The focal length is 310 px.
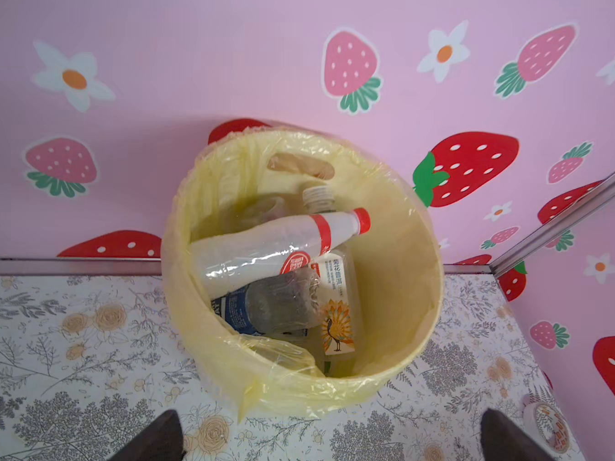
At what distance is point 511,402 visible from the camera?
0.589 meters

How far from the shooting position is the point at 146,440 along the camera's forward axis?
0.263 ft

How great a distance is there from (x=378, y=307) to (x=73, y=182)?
1.357 feet

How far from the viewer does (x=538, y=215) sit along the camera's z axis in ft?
2.231

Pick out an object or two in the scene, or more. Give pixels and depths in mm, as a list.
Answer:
- blue-labelled bottle [264,305]: 362 mm
- peacock-labelled bottle [338,314]: 362 mm
- red-capped bottle [274,248]: 304 mm
- white-capped bottle [318,197]: 398 mm

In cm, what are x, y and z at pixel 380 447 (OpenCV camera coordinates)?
(12.1, 33.4, 47.3)

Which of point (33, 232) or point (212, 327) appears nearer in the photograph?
point (212, 327)

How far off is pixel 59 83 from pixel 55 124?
5.0cm

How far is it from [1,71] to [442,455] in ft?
2.416

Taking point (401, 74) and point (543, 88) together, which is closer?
point (401, 74)

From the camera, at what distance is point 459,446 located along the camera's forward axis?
0.507 m

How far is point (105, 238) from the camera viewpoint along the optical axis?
504 millimetres

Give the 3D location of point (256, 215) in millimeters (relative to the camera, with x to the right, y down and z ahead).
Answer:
(-62, -16, 390)

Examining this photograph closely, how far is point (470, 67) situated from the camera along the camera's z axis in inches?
14.80

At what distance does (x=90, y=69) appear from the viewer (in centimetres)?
32.4

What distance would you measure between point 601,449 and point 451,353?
39.5cm

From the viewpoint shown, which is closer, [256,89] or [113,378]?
[256,89]

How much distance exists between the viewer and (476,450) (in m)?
0.512
